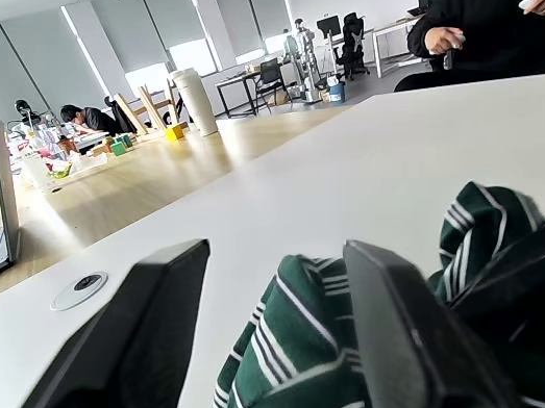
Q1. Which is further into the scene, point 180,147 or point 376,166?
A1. point 180,147

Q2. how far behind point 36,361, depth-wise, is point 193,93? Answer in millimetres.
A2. 710

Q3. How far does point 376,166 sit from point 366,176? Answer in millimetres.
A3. 26

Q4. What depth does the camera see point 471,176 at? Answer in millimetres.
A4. 292

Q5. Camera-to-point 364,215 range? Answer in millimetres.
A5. 282

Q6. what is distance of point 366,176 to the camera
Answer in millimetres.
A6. 353

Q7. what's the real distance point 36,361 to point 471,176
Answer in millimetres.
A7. 392

